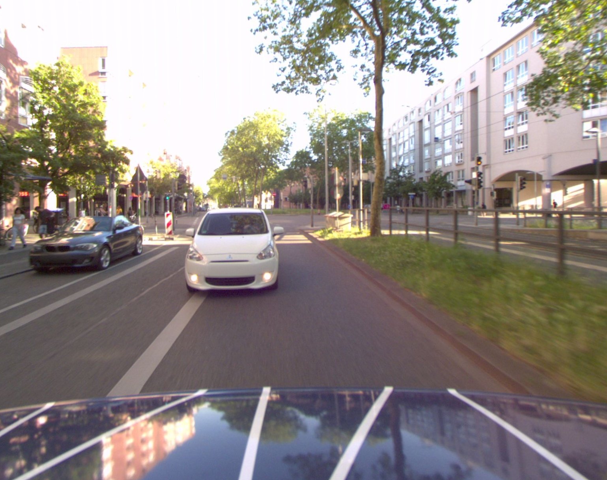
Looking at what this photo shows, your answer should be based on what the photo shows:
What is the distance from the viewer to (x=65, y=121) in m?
17.6

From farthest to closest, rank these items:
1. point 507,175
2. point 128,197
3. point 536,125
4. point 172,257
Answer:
point 128,197, point 507,175, point 536,125, point 172,257

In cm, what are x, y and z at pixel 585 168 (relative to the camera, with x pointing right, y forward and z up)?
(2761, 3837, 723)

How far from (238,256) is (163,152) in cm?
5864

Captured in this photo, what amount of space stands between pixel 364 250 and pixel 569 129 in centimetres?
3759

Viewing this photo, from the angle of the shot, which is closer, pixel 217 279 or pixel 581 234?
pixel 217 279

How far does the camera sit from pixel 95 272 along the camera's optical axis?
8.34 meters

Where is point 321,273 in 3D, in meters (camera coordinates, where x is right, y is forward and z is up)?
(0.36, 8.53, -0.76)

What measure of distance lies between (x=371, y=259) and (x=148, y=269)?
229 inches

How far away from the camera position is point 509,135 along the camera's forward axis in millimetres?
44580

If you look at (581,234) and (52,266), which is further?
(581,234)

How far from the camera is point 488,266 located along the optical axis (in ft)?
23.0

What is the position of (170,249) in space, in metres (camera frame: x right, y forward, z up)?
(-5.13, 13.38, -0.37)

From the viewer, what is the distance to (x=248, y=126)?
60.1 m

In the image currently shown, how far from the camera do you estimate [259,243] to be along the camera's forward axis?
6.59m

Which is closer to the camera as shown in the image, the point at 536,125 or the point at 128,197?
the point at 536,125

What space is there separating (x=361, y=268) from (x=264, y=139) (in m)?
55.8

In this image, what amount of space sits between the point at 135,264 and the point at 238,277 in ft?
19.1

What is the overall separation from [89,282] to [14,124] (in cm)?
1463

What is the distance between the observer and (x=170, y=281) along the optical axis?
8017 millimetres

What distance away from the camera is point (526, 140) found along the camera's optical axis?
138 feet

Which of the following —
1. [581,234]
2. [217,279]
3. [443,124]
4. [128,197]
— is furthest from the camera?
[443,124]

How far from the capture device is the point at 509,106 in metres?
44.4
